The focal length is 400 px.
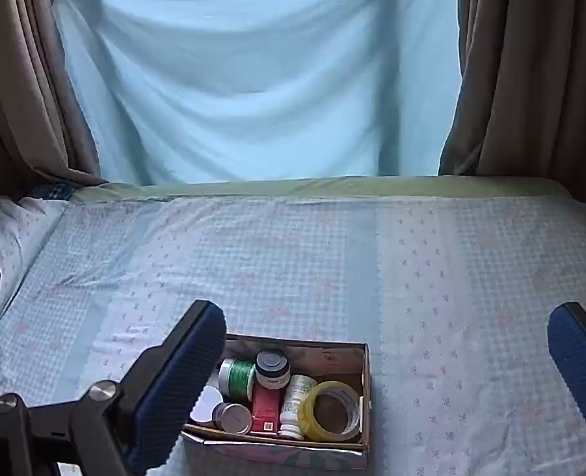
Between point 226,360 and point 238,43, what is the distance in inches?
33.60

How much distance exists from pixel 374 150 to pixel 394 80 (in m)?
0.248

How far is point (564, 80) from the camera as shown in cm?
73.8

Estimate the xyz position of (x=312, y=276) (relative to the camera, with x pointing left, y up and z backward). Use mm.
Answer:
(-39, -80, -826)

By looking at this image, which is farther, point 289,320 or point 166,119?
point 166,119

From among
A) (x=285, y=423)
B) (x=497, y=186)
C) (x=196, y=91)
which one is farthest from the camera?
(x=196, y=91)

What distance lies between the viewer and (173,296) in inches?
33.41

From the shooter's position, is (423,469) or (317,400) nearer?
(423,469)

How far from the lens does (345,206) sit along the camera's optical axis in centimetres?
95.9

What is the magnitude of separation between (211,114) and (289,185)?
0.384 m

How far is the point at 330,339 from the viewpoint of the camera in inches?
27.99

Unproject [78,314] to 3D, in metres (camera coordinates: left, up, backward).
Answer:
(0.526, -0.191, -0.851)

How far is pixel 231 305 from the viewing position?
0.808m

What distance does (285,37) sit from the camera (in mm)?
1011

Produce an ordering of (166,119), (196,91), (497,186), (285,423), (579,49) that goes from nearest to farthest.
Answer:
1. (285,423)
2. (579,49)
3. (497,186)
4. (196,91)
5. (166,119)

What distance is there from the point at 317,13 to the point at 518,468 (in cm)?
111.5

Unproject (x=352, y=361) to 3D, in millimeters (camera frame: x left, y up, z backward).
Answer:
(-89, -202, -622)

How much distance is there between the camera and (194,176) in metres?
1.395

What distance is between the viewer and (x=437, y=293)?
0.733 m

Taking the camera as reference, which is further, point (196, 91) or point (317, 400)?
point (196, 91)

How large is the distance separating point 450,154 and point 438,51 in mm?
297

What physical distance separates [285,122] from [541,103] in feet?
2.413

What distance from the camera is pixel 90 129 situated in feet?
4.472
